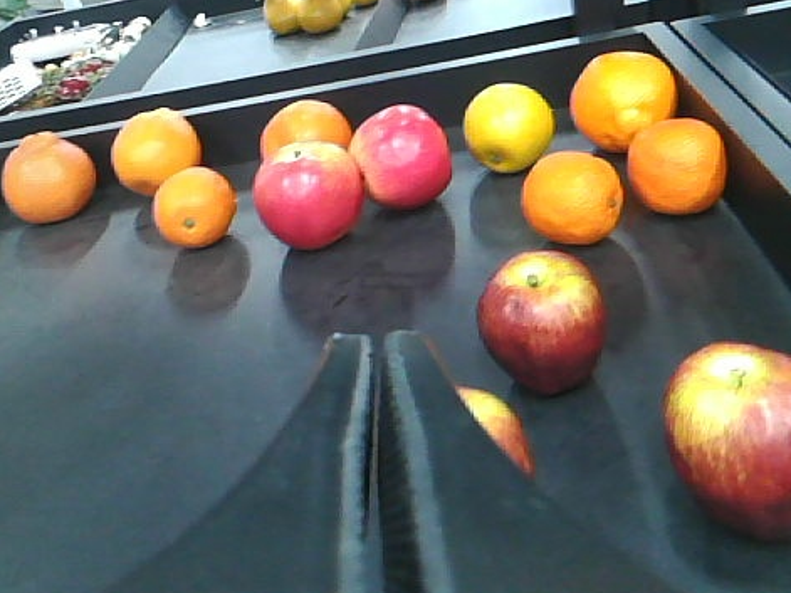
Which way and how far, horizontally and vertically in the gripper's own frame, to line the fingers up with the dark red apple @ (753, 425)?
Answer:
You'd move 0.164 meters to the right and 0.150 meters down.
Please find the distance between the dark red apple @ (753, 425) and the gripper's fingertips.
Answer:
I estimate 0.294 meters.
